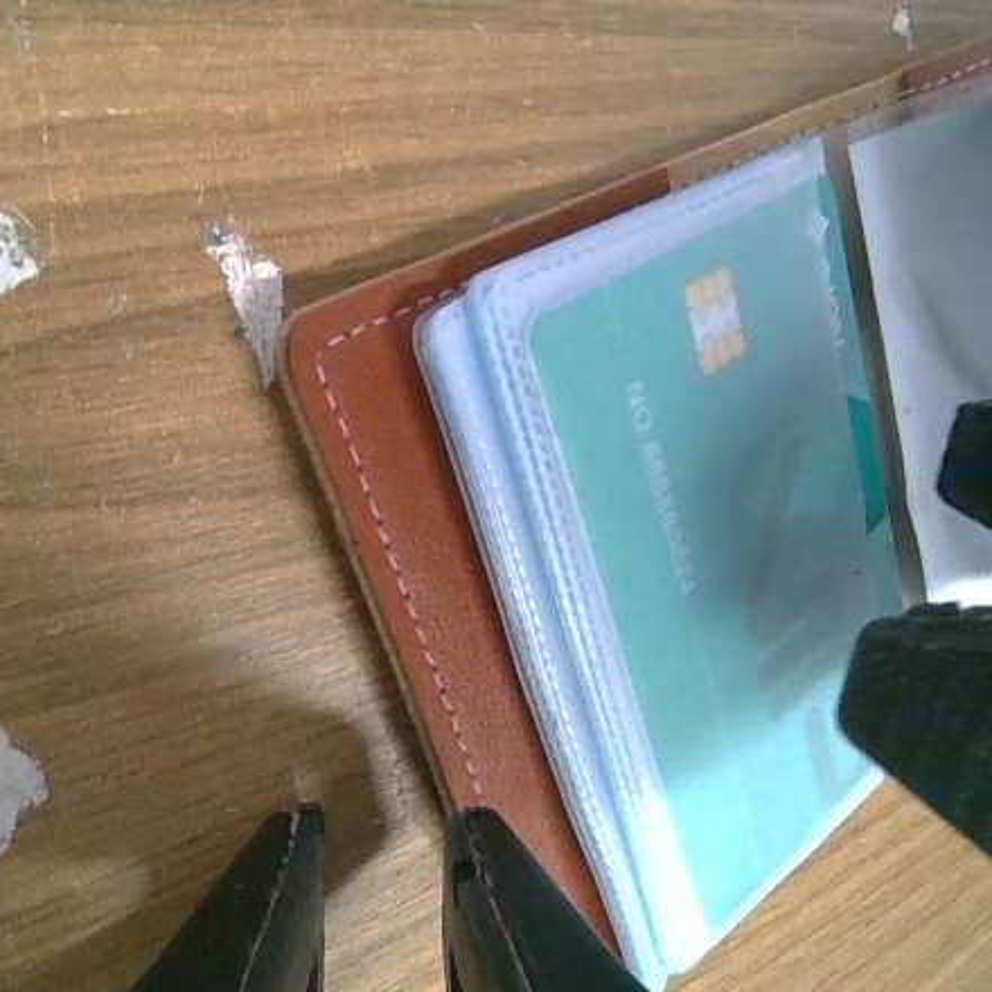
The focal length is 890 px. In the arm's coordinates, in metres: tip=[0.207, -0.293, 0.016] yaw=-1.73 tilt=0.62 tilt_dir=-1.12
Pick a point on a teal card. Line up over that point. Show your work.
Teal card: at (702, 377)
Spot straight below the gripper: (351, 844)
Offset right in the picture ~ 0.037 m
Offset up in the picture ~ 0.053 m
Picture right, in the arm's axes = (cos(yaw), sin(yaw)) = (cos(-1.73), sin(-1.73)) = (-0.159, -0.987)
Picture up, in the arm's axes = (-sin(yaw), cos(yaw)) = (0.987, -0.159)
Move = offset right * picture right + offset up * picture up = 0.037 * (-0.159, -0.987) + 0.053 * (0.987, -0.159) = (0.046, -0.045) m
New position = tip + move = (0.207, -0.293) + (0.046, -0.045) = (0.253, -0.338) m
Length of the move = sqrt(0.046**2 + (-0.045)**2) = 0.064 m
Lined up before the move (within 0.02 m)? 0.064 >= 0.02, so no
